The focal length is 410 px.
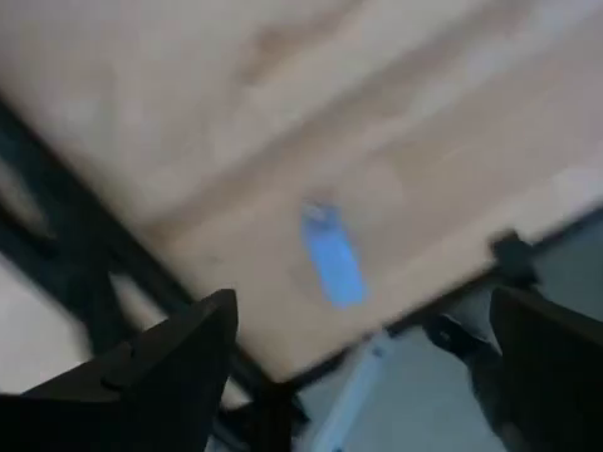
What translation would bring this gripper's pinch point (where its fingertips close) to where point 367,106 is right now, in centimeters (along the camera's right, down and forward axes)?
(3.0, -10.4, 17.3)

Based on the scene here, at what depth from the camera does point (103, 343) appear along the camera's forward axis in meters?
0.26

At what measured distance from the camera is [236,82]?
10.70 inches

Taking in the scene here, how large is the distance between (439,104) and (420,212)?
0.272ft

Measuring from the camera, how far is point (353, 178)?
0.30 meters

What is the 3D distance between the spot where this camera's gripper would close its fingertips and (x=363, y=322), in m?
0.26

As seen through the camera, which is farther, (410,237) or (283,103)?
(410,237)

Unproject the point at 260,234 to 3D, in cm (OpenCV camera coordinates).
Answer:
(-3.1, 0.6, 31.9)

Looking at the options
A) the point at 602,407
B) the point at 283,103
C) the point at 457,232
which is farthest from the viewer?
the point at 457,232

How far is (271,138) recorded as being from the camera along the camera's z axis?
0.946 ft

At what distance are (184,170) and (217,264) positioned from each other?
8.0 cm

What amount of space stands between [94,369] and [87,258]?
0.24 meters

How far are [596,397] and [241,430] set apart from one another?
350 millimetres

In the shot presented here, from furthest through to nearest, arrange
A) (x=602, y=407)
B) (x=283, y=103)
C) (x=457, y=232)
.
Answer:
(x=457, y=232), (x=283, y=103), (x=602, y=407)

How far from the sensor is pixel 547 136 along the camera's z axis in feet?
0.97

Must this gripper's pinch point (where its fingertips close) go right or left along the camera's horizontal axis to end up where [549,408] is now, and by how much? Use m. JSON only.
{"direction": "right", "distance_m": 0.035}

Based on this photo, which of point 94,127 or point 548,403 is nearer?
point 548,403

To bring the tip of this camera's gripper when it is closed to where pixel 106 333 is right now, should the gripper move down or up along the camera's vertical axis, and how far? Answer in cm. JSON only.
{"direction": "down", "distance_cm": 4.8}

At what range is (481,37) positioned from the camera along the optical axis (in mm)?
265

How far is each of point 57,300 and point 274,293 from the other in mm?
159

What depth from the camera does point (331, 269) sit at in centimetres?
28.3

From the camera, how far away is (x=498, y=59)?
271 millimetres

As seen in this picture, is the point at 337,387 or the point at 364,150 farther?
the point at 337,387

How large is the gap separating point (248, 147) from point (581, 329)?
0.808 ft

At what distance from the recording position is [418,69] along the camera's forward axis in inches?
10.72

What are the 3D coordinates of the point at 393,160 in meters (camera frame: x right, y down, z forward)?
(0.069, -0.049, 0.298)

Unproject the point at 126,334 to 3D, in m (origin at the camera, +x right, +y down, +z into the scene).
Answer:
(-0.110, 0.068, 0.260)
